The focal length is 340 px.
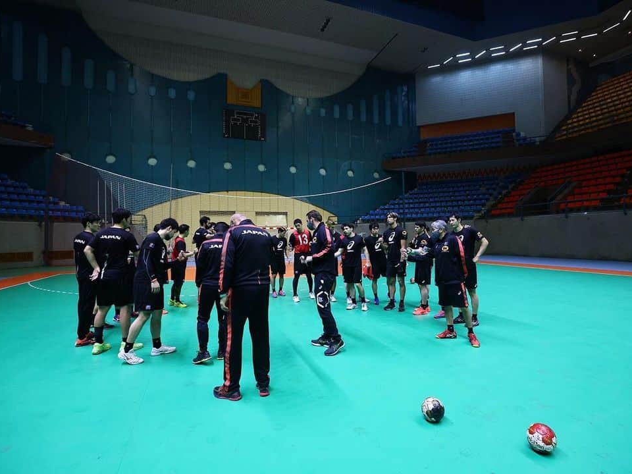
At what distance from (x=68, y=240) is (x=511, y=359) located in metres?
20.7

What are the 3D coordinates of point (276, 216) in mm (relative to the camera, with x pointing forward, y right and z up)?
(25260, -2858, 1474)

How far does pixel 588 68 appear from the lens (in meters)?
29.0

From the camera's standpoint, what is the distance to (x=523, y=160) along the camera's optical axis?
26313mm

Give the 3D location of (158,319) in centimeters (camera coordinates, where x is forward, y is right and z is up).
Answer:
(521, -236, -124)

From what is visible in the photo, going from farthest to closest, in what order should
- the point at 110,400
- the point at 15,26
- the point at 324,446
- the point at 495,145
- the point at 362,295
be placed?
the point at 495,145 → the point at 15,26 → the point at 362,295 → the point at 110,400 → the point at 324,446

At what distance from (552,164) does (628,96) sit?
6400mm

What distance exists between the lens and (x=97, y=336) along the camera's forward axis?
5422 mm

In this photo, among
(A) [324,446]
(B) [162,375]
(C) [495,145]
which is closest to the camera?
(A) [324,446]

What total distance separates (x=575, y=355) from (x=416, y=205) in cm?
2308

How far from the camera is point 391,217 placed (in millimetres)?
8335

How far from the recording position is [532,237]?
20.4 m

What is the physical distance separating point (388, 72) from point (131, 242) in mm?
30281

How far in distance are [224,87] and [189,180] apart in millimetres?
7196

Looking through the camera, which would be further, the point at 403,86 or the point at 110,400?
the point at 403,86

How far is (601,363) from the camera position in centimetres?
452

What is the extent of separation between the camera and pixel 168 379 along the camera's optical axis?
14.3 feet

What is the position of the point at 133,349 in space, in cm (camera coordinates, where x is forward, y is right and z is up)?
(527, -277, -170)

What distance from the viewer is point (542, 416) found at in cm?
326

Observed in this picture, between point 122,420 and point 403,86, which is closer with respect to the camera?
point 122,420

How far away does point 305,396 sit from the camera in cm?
382

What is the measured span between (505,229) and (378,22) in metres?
15.9

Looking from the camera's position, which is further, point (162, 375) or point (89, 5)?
point (89, 5)
